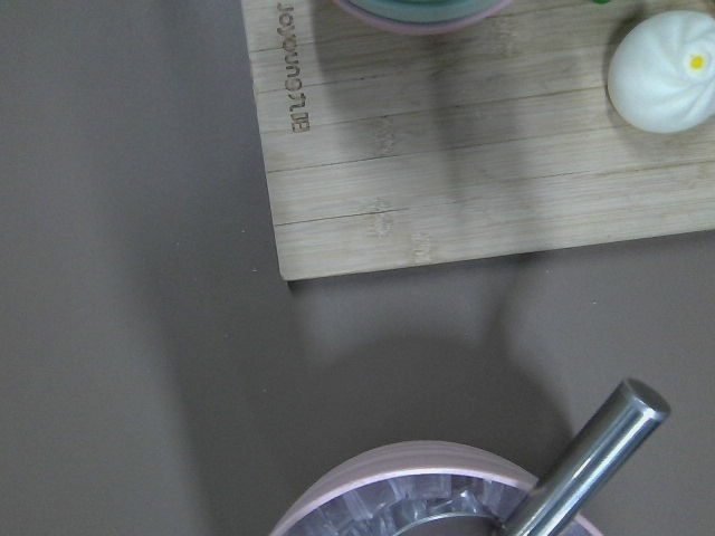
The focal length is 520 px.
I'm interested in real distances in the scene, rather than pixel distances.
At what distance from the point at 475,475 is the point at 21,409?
0.974ft

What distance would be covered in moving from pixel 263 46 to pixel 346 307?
16.0 cm

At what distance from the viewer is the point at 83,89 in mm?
316

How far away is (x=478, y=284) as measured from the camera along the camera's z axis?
1.041 ft

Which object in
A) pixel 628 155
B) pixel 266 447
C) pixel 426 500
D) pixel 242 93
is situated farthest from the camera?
pixel 266 447

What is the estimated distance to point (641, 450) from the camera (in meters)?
0.32

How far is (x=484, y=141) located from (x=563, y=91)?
0.166ft

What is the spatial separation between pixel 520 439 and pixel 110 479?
0.27 m

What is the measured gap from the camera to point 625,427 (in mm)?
192

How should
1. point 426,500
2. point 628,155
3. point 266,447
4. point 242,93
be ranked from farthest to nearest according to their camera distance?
1. point 266,447
2. point 242,93
3. point 628,155
4. point 426,500

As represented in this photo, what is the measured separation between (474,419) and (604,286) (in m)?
0.12

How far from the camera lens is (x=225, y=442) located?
0.34 m

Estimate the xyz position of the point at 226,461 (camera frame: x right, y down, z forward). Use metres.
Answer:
(-0.087, 0.128, 0.339)

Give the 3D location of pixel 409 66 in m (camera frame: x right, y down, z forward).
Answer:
(0.028, -0.112, 0.289)

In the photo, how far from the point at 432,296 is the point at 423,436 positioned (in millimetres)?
91

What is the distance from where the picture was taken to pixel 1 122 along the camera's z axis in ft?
1.05

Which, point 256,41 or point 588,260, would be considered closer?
point 256,41

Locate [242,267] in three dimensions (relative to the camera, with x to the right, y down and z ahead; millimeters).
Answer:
(-73, 1, 324)

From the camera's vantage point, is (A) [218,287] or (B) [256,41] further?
(A) [218,287]

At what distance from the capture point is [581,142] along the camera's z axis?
0.948ft

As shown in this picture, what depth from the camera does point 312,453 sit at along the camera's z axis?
33.6 centimetres

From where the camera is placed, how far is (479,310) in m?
0.32
